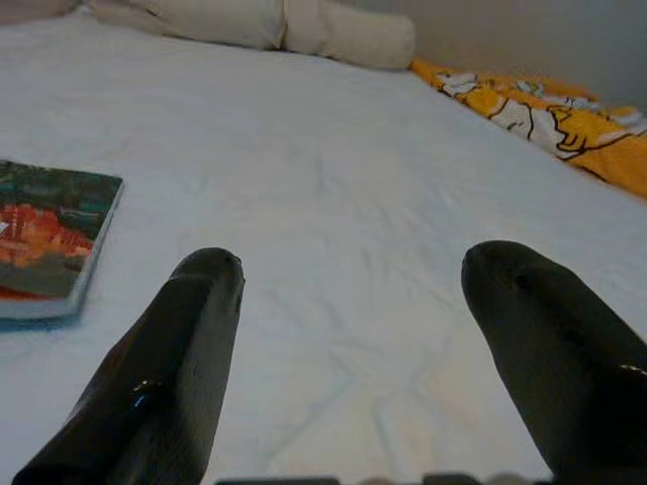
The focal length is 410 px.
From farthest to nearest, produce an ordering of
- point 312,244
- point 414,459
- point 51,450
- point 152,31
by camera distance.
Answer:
point 152,31 > point 312,244 > point 414,459 > point 51,450

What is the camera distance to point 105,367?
0.203 feet

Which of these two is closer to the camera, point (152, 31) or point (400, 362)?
point (400, 362)

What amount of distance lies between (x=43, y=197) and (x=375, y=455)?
33.3cm

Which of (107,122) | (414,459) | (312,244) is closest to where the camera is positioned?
(414,459)

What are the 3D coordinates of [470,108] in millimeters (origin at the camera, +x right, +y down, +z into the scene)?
(327, -290, 917)

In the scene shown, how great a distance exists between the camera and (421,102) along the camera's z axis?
88.8cm

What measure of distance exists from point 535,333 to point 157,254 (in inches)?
12.28

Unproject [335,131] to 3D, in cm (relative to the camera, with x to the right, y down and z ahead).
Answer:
(1.7, -16.9, 65.4)

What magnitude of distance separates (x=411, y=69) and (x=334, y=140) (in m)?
0.647

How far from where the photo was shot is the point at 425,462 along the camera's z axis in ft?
0.768

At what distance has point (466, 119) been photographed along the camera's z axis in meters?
0.852

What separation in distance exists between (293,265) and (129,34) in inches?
34.29

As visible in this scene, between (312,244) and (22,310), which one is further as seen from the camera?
(312,244)

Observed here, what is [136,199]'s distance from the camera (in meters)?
0.395

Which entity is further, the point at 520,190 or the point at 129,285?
the point at 520,190

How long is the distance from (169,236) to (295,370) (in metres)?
0.170

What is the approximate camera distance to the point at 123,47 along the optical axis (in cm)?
85.3

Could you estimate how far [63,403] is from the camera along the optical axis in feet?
0.719

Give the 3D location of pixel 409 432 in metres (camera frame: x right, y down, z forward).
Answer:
(0.051, 0.116, 0.246)

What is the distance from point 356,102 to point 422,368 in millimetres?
641

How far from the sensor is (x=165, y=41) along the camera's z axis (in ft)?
3.087

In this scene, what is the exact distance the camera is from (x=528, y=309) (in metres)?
0.076
